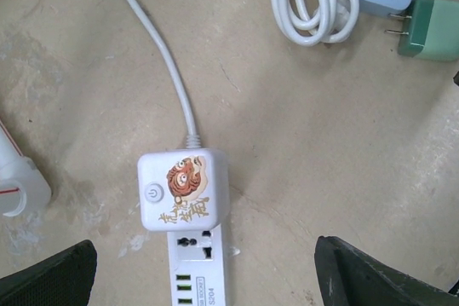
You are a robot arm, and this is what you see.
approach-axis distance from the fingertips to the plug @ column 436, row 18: 202 mm
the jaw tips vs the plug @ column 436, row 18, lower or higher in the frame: Lower
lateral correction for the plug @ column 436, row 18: Right
